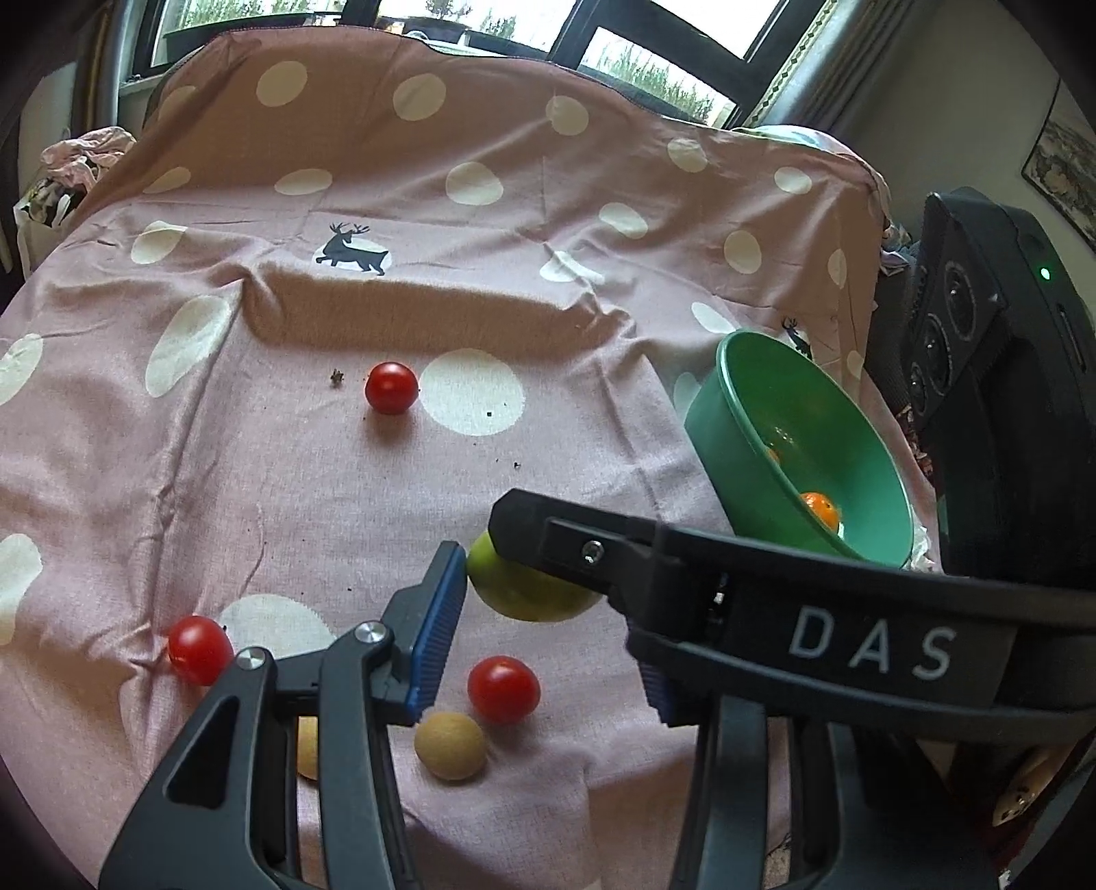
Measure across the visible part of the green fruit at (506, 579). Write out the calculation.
Actual size ≈ 3.4 cm
Endpoints: (467, 558), (573, 617)
Apparent size = √((573 - 467)² + (617 - 558)²) = 121 px
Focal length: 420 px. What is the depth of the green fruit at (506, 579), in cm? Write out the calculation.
Distance = focal length × actual size / apparent size = 420 × 3.4 / 121 = 11.8 cm
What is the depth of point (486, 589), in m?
0.113
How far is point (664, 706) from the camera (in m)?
0.067
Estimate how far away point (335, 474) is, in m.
0.186
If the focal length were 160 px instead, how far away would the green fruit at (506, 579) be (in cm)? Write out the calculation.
Distance = focal length × actual size / apparent size = 160 × 3.4 / 121 = 4.5 cm
